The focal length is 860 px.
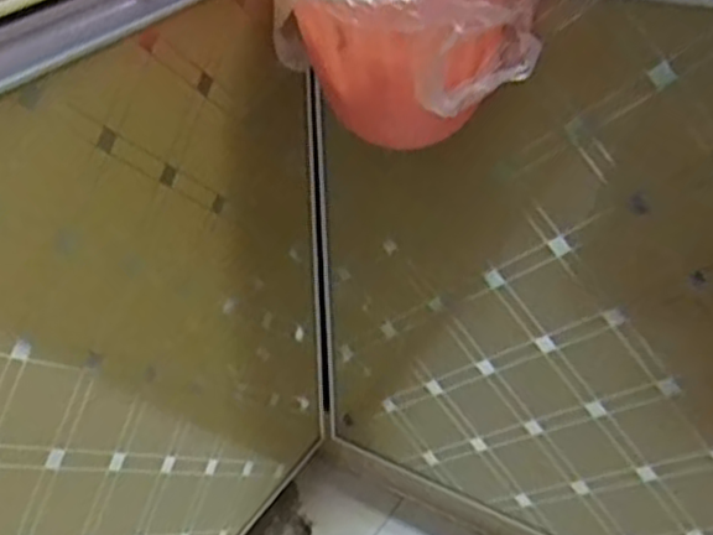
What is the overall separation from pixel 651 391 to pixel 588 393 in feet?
0.18

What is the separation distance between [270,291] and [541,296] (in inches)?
12.18

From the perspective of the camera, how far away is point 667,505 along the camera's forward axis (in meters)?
0.81

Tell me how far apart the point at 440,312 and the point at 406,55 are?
1.093ft

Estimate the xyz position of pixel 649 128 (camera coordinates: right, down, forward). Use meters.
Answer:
(0.213, -0.102, 0.649)

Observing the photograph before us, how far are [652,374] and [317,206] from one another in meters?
0.34

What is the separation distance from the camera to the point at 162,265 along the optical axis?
3.269 ft

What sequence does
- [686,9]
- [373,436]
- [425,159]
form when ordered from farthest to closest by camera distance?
1. [373,436]
2. [425,159]
3. [686,9]

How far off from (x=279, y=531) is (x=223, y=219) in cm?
39.9

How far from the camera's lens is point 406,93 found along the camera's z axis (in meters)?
0.58

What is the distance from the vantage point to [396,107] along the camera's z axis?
0.60 metres

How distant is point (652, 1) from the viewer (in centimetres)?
56.9

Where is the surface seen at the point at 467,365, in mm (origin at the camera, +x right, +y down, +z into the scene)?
(107, 96, 852)

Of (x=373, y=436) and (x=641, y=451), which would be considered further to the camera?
(x=373, y=436)

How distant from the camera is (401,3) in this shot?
0.51 metres

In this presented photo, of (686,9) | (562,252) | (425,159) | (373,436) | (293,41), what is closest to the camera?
(686,9)

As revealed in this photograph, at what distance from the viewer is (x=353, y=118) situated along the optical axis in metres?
0.63

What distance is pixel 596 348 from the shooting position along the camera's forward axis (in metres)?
0.75

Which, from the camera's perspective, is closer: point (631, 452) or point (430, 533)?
point (631, 452)

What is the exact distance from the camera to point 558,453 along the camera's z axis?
84.6cm

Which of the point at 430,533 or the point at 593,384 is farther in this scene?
the point at 430,533

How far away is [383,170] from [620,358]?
0.26 meters

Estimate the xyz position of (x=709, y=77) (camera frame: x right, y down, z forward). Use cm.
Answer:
(23.1, -12.5, 58.7)
